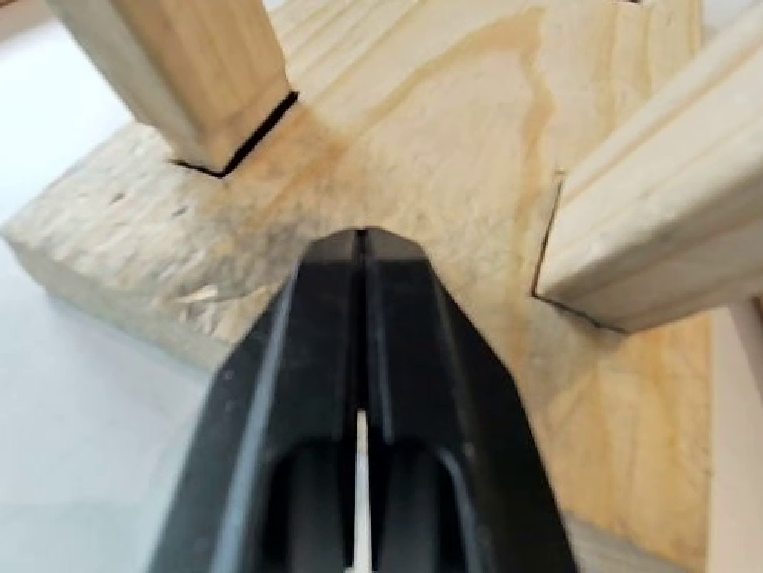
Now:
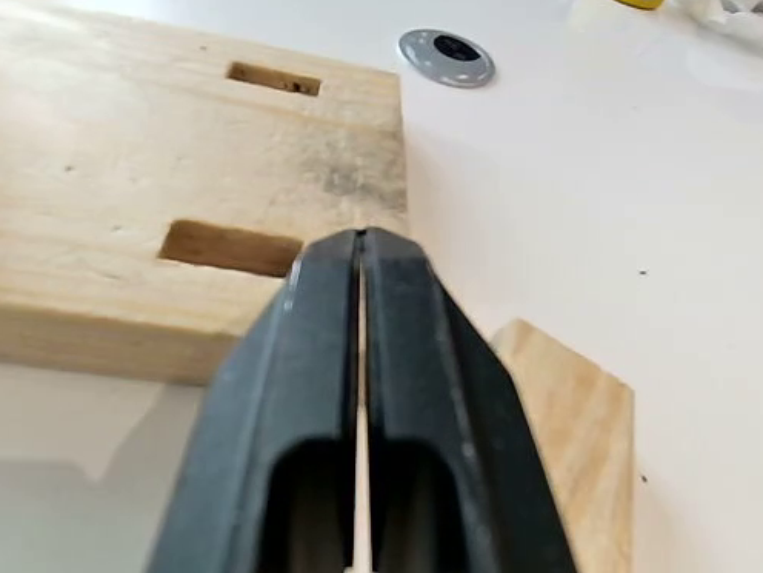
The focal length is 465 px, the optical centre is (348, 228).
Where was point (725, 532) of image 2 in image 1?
out of view
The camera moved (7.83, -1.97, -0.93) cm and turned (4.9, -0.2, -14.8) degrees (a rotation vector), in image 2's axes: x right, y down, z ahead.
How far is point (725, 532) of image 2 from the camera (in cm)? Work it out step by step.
In image 1: out of view, so can't triangulate
Depth by eye ≈ 12.4 cm
